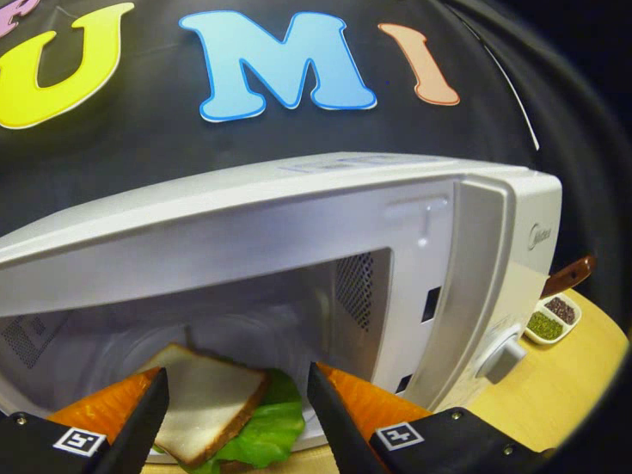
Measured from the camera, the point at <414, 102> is 526 mm away.
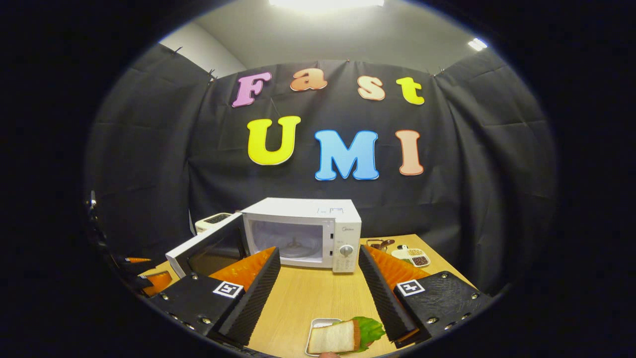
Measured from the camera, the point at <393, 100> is 812 mm away.
